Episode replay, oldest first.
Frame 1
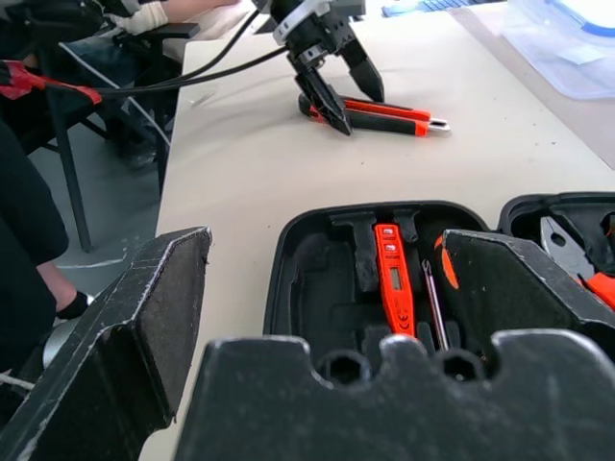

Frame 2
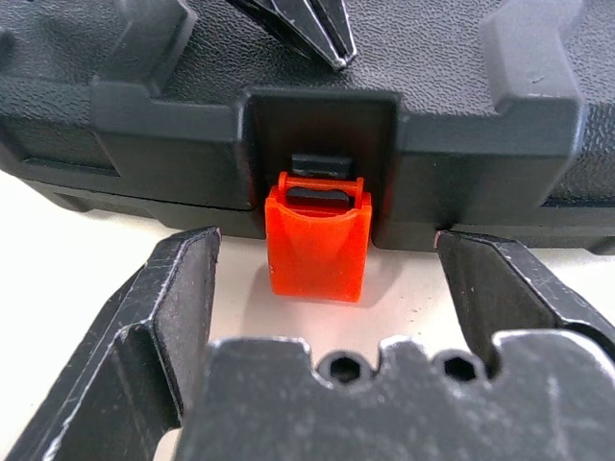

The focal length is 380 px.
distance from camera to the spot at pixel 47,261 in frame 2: 0.145 meters.
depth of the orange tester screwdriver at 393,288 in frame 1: 0.230 meters.
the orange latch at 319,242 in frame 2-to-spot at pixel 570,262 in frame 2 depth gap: 0.026 meters.
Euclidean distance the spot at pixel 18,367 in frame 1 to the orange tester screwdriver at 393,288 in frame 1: 0.366 meters.
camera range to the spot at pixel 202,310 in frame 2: 0.077 meters.
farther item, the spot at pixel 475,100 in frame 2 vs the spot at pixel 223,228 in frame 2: The spot at pixel 223,228 in frame 2.
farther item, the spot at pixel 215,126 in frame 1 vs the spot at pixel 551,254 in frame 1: The spot at pixel 215,126 in frame 1.
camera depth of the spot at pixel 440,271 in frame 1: 0.240 meters.
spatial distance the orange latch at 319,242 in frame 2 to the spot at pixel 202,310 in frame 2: 0.039 meters.
